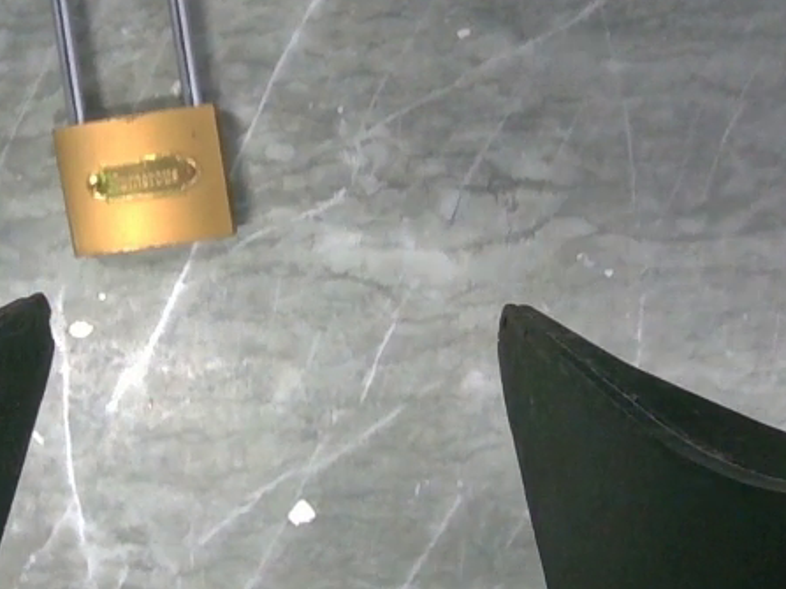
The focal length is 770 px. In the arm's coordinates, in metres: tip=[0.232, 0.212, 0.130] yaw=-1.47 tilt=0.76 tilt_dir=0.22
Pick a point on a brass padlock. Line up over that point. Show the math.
Brass padlock: at (139, 160)
Going straight down, the gripper lands at: (327, 236)
Gap right in the image: about -0.061 m
Gap up in the image: about 0.027 m
Image right, in the arm's axes = (cos(yaw), sin(yaw)) = (cos(-1.47), sin(-1.47)) = (0.101, -0.995)
Image up, in the arm's axes = (-sin(yaw), cos(yaw)) = (0.995, 0.101)
Move = gap right * image right + gap up * image up = -0.061 * (0.101, -0.995) + 0.027 * (0.995, 0.101) = (0.021, 0.063) m
Target = tip + move = (0.232, 0.212) + (0.021, 0.063) = (0.253, 0.275) m
Distance to move = sqrt(0.021^2 + 0.063^2) = 0.066 m
Lined up to begin with (within 0.02 m)? 0.066 >= 0.02, so no
